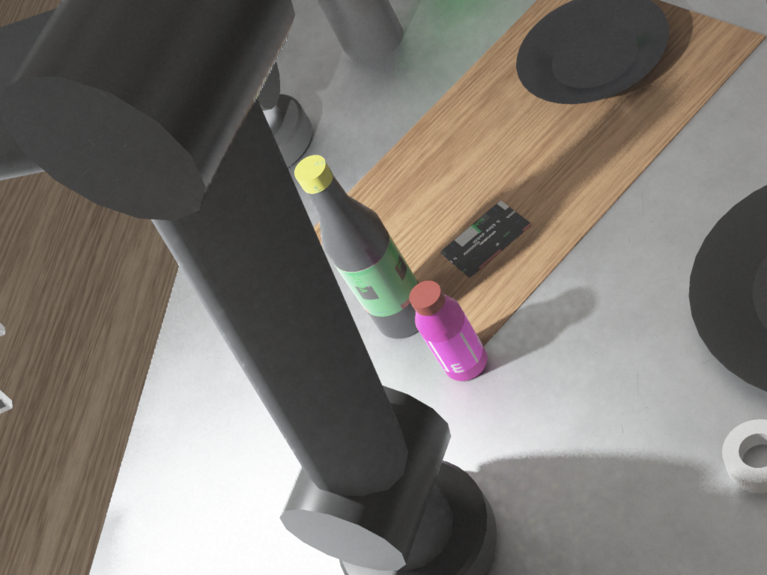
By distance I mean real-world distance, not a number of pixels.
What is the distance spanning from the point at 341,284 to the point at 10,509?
4.054ft

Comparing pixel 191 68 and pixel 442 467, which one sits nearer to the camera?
pixel 191 68

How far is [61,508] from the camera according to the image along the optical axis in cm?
224.8

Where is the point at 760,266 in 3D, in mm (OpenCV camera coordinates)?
(345, -19, 1135)

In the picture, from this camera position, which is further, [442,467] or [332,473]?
[442,467]

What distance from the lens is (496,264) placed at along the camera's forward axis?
1.26 metres

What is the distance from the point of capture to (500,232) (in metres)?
1.28

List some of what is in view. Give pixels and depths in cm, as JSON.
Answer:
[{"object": "plate", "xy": [592, 49], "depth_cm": 138.3}]

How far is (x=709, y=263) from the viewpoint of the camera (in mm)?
1145

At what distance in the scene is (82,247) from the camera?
2663 millimetres

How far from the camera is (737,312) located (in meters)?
1.11

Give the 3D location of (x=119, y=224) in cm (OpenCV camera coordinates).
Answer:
(-56.6, -13.4, 266.0)

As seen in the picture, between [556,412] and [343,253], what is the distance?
0.801 feet

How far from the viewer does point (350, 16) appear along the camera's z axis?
146.7 cm

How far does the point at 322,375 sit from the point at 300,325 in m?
0.06

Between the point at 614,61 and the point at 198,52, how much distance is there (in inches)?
34.09

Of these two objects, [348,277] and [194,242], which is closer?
[194,242]

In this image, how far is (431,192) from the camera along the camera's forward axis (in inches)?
53.30
